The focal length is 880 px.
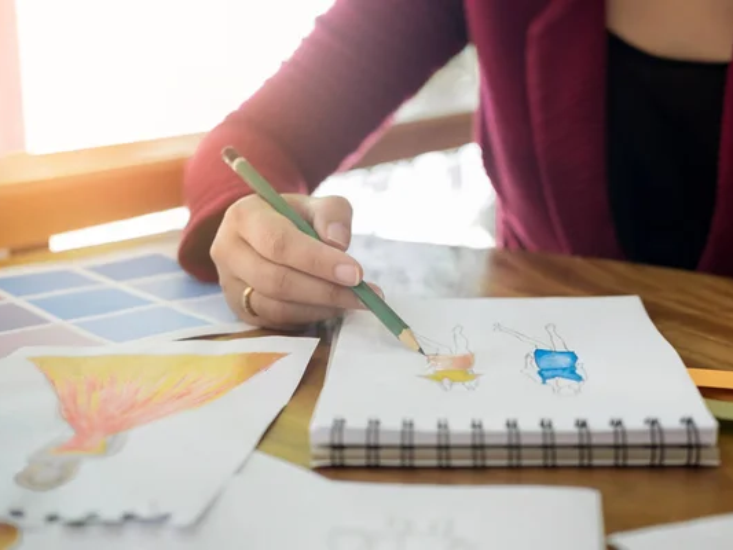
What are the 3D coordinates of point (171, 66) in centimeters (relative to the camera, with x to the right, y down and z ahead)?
(-30, -32, 135)

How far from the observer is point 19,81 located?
3.93ft

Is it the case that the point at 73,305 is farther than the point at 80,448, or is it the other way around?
the point at 73,305

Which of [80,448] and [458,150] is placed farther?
[458,150]

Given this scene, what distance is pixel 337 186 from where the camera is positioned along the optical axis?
171 cm

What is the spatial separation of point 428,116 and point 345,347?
1187 millimetres

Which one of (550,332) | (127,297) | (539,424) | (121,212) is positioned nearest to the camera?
(539,424)

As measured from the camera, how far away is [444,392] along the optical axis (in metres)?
0.51

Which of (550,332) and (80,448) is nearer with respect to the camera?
(80,448)

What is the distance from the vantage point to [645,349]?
58 cm

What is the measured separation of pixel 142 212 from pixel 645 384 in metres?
0.64

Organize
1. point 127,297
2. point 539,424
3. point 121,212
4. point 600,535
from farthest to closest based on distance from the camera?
point 121,212
point 127,297
point 539,424
point 600,535

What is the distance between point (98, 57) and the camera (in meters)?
1.26

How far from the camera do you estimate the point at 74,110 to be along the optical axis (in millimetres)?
1264

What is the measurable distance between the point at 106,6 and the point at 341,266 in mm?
817

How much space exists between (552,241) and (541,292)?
12.5 inches

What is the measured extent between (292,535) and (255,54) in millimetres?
1165

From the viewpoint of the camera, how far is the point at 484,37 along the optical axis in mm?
961

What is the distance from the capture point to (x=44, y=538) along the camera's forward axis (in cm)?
40

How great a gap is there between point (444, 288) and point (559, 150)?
28 cm

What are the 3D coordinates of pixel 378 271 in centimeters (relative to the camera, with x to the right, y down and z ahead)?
(1, 0, 79)

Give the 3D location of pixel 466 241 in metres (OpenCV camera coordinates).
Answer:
(0.21, -0.07, 1.86)

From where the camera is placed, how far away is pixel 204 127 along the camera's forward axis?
140 centimetres
